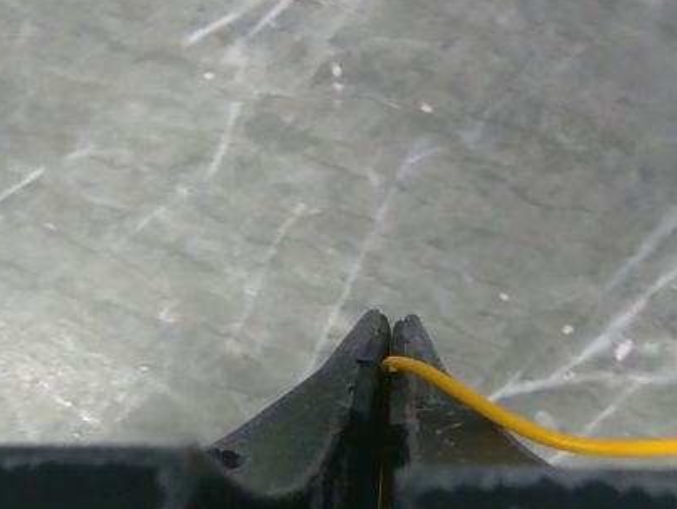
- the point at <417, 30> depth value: 0.197 m
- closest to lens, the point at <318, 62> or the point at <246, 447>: the point at <246, 447>
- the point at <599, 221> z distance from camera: 0.209 m
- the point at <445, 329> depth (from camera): 0.210 m
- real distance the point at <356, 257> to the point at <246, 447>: 0.127 m
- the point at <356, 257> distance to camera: 0.204 m
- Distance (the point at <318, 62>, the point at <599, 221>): 0.094 m
